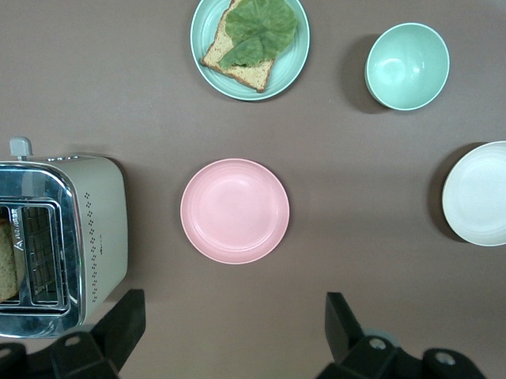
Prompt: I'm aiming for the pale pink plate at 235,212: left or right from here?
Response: left

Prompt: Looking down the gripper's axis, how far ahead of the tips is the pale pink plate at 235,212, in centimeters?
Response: 41

